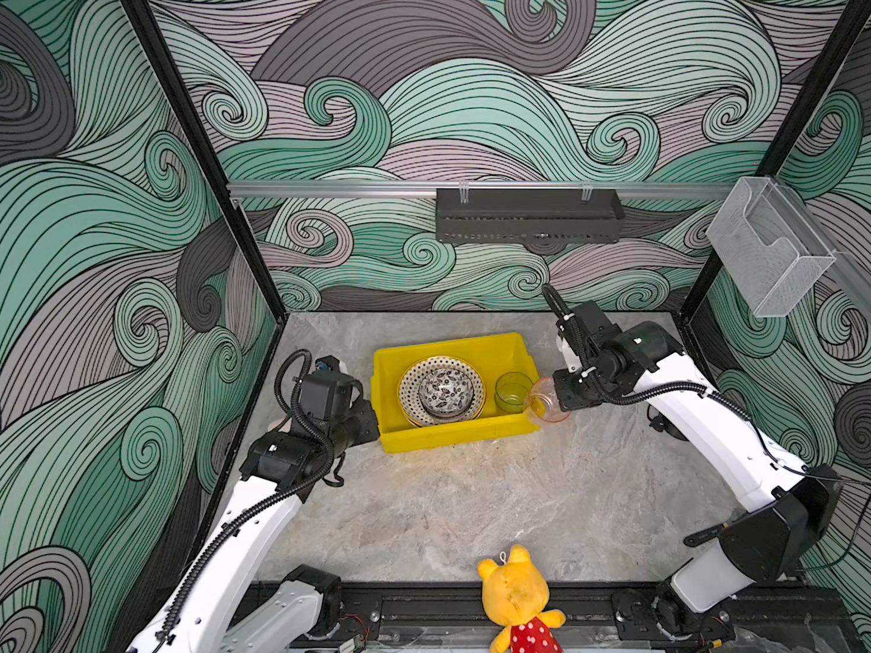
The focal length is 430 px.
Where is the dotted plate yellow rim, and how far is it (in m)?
(436, 390), 0.959 m
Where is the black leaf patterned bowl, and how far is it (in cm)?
(445, 392), 96.1 cm
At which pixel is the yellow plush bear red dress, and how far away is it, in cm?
(516, 593), 70.3 cm
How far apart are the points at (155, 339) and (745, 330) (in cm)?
126.8
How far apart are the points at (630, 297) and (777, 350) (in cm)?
40.3
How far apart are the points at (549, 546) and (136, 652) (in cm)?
65.5
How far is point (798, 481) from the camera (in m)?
0.43
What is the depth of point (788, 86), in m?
0.82
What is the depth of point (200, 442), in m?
0.92
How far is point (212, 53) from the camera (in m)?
0.78
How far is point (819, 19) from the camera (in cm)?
73.4
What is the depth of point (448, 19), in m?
0.74
